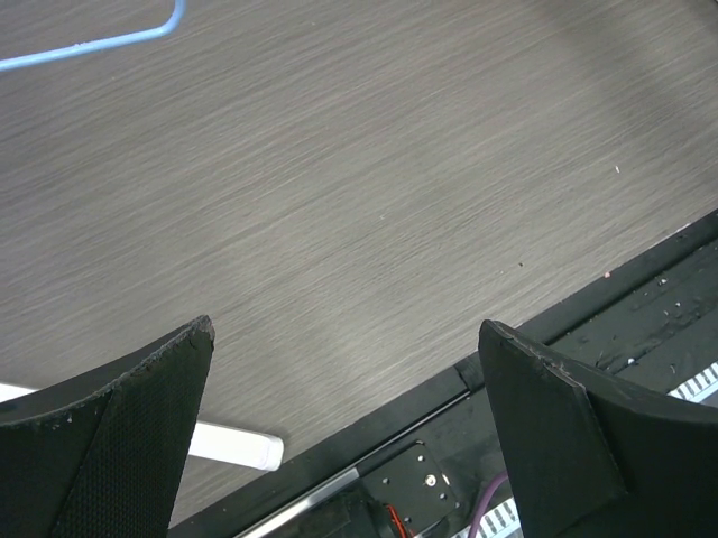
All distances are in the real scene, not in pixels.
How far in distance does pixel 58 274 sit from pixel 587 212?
1.912ft

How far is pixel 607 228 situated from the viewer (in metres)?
0.496

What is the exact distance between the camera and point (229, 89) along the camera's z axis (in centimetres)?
51.6

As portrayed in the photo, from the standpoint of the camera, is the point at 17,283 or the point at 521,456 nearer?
the point at 521,456

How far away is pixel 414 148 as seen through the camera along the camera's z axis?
508mm

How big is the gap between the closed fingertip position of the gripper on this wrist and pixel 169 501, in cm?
7.2

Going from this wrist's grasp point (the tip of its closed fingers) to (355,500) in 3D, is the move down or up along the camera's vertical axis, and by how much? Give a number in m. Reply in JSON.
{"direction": "down", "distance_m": 0.146}

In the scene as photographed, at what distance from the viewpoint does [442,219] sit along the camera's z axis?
490 millimetres

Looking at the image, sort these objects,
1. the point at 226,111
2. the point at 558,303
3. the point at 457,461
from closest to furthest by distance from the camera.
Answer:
the point at 457,461, the point at 558,303, the point at 226,111

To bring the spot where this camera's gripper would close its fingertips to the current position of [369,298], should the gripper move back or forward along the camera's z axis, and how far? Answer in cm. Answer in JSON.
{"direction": "forward", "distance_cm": 31.8}

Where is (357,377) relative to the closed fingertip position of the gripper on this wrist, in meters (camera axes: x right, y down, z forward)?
(0.000, 0.090, 0.301)

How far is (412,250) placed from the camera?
48.1 cm

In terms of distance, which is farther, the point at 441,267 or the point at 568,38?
the point at 568,38

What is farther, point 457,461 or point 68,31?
point 68,31

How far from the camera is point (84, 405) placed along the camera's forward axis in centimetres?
7.7

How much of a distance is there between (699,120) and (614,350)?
1.022 ft

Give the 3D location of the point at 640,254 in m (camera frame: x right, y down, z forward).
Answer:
(0.317, -0.019, 0.495)

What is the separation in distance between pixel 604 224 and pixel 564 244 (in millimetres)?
55

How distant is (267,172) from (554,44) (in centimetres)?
39.3

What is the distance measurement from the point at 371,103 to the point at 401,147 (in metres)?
0.065

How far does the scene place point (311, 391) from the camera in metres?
0.445

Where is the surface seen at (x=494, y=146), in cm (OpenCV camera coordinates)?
(15.6, -14.6, 51.2)

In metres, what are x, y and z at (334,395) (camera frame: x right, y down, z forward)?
(-0.026, 0.125, 0.445)

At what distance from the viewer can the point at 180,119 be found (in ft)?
1.657

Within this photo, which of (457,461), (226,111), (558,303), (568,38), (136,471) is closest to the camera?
(136,471)

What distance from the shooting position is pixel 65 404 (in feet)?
0.253

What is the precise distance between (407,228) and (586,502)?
413mm
